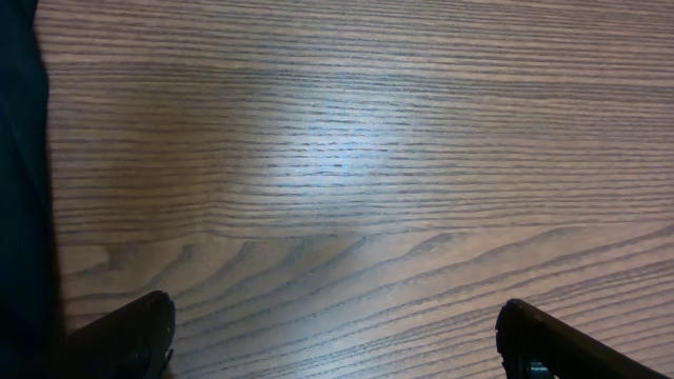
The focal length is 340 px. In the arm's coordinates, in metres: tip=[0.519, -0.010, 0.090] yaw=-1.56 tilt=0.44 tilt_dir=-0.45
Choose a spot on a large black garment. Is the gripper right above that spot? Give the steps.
Large black garment: pixel (26, 273)
Going straight down, the gripper lands at: (301, 240)
Error right in the image: about -0.124 m
Error up in the image: about -0.008 m
Image right, in the arm's axes = (cos(yaw), sin(yaw)) = (cos(-1.56), sin(-1.56)) = (0.011, -1.000)
Image up, in the arm's axes = (-sin(yaw), cos(yaw)) = (1.000, 0.011)
Move = error right * image right + error up * image up = -0.124 * (0.011, -1.000) + (-0.008) * (1.000, 0.011) = (-0.009, 0.124) m
Target = tip + move = (0.519, -0.010) + (-0.009, 0.124) = (0.510, 0.114) m
Length of the move = sqrt((-0.009)^2 + 0.124^2) = 0.124 m
Lined up (within 0.02 m)? 0.124 >= 0.02, so no
